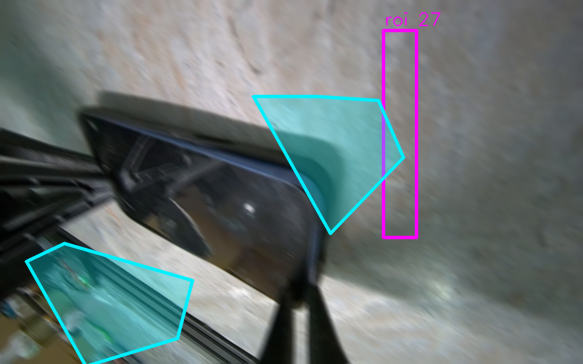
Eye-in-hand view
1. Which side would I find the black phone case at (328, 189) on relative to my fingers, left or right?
Right
